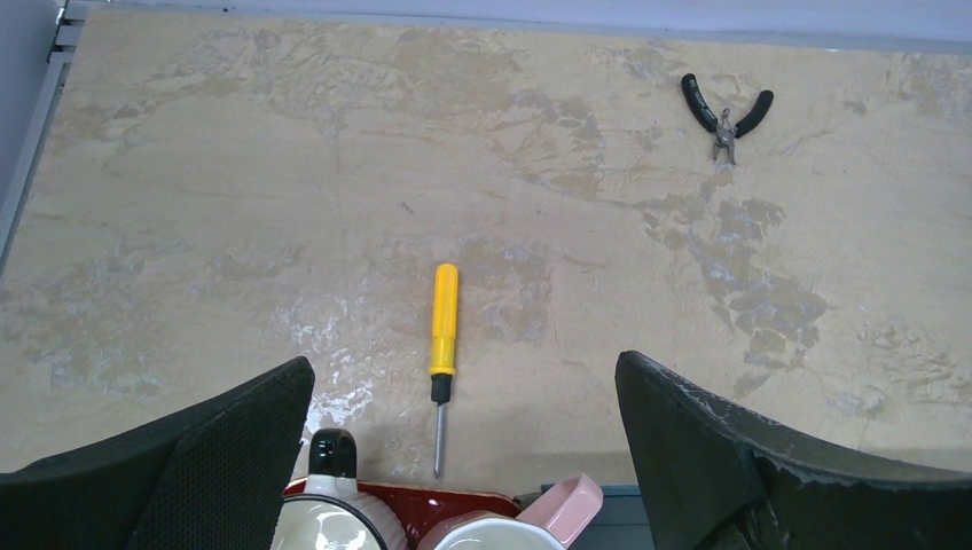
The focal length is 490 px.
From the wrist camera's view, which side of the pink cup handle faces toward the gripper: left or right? left
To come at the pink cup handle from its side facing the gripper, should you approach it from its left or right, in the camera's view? left
